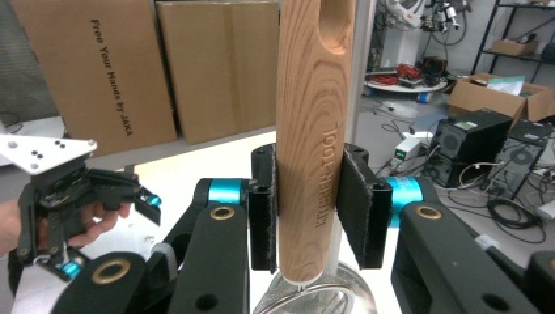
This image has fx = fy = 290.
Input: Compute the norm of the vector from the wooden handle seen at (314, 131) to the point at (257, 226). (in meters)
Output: 0.03 m
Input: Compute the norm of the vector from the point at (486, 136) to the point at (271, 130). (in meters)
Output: 1.42 m
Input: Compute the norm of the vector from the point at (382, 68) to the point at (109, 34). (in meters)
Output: 2.51 m
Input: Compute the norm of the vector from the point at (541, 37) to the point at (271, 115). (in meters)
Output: 2.55 m
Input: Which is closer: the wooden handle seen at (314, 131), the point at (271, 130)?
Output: The wooden handle seen at (314, 131)
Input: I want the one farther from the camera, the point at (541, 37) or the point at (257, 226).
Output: The point at (541, 37)
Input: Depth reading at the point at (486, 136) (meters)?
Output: 1.51 m
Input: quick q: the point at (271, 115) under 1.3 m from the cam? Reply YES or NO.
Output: NO
